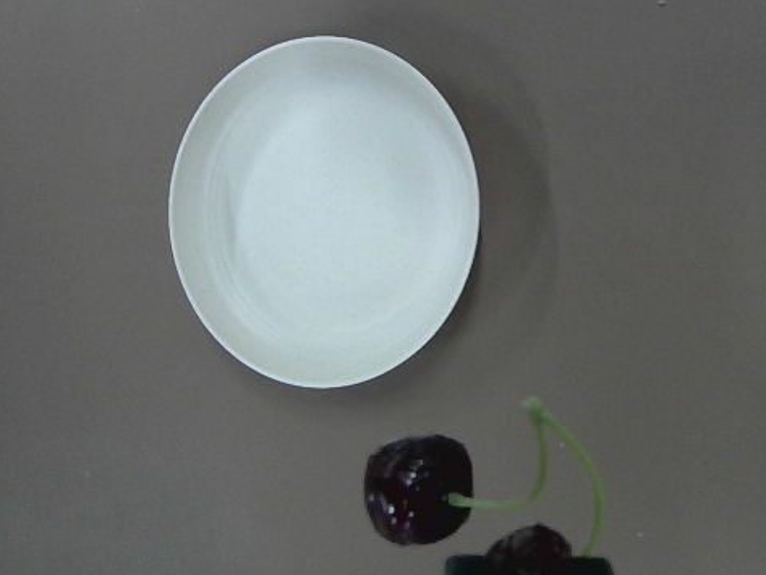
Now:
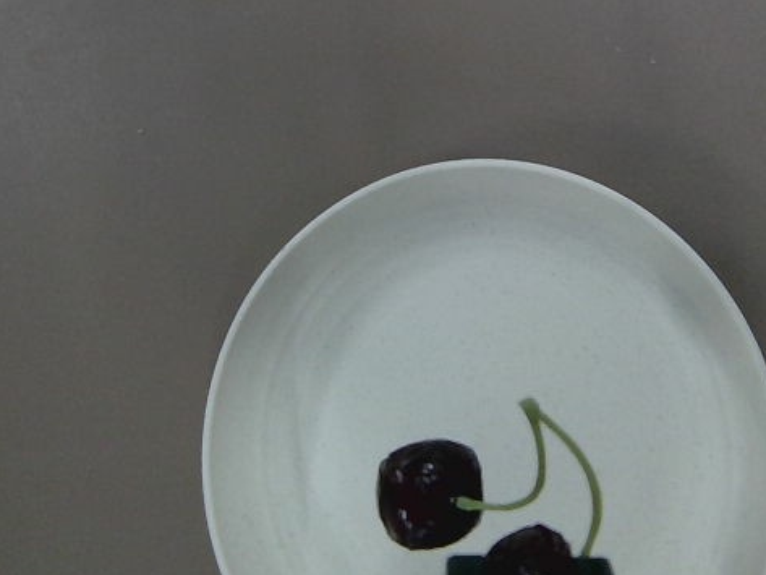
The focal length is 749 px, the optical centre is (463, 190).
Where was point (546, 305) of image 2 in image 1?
[373, 131]
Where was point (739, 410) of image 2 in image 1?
[466, 195]
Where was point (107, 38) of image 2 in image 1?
out of view
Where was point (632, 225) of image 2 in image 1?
[413, 82]
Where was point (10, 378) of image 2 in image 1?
[66, 170]
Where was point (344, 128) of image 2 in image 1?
[261, 12]
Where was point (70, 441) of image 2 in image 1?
[102, 209]
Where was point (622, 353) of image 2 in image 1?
[413, 162]
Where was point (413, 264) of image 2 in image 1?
[297, 104]
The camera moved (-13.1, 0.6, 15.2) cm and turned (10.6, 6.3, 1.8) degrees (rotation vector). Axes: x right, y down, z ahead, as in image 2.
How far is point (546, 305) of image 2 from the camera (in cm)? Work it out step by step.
Same point in image 1: (373, 131)
Lens distortion: small
Corrected for the turn = (373, 131) rotated by (-10.6, -6.3, -1.8) degrees = (288, 275)
Disparity in x = 288 − 546 = -258 px
Pixels from centre = 288 − 463 = -175 px
Depth = (focal length × move right − pixels from centre × move ahead) ÷ disparity = (749 × (-13.1) − (-175) × 15.2) ÷ (-258) = (-9811.9 − (-2660)) ÷ (-258) = -7151.9 ÷ (-258) = 27.7 cm
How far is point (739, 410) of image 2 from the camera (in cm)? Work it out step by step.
Same point in image 1: (466, 195)
Lens distortion: small
Corrected for the turn = (466, 195) rotated by (-10.6, -6.3, -1.8) degrees = (385, 337)
Disparity in x = 385 − 739 = -354 px
Pixels from centre = 385 − 463 = -78 px
Depth = (focal length × move right − pixels from centre × move ahead) ÷ disparity = (749 × (-13.1) − (-78) × 15.2) ÷ (-354) = (-9811.9 − (-1185.6)) ÷ (-354) = -8626.3 ÷ (-354) = 24.4 cm
